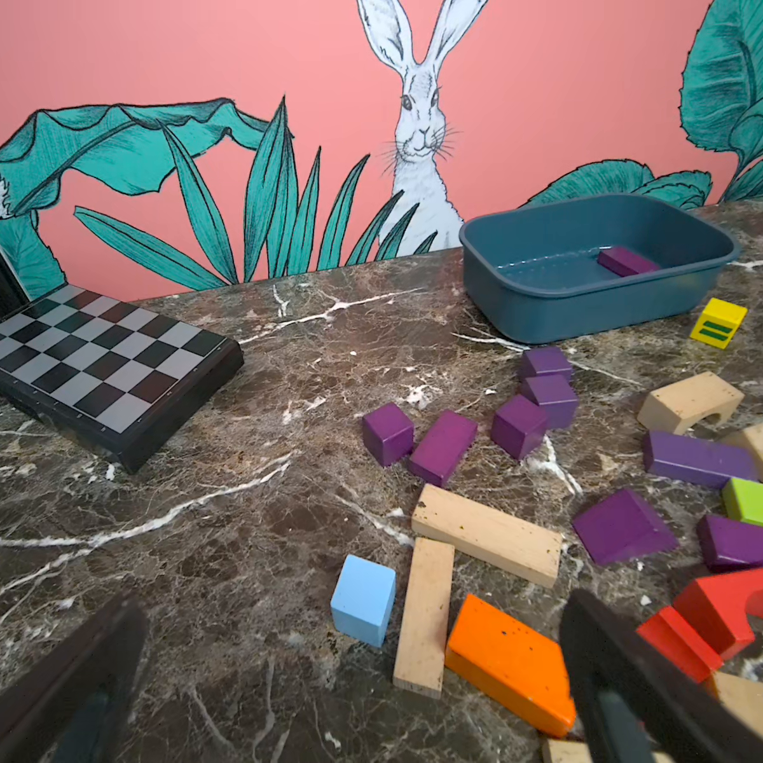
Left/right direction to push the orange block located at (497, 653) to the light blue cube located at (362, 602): left.
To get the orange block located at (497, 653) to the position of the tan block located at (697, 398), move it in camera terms 7.3 inches right, 4.3 inches up and 4.3 inches forward.
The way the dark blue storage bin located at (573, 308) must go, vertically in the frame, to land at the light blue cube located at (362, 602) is down.
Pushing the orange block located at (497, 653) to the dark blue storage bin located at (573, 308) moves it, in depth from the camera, farther
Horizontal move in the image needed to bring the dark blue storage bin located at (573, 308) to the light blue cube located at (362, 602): left.
